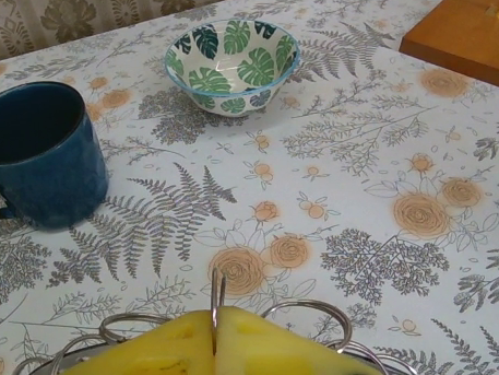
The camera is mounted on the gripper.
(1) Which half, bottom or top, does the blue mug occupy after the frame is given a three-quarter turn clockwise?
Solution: Bottom
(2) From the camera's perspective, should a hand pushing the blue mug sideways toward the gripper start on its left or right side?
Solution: Left
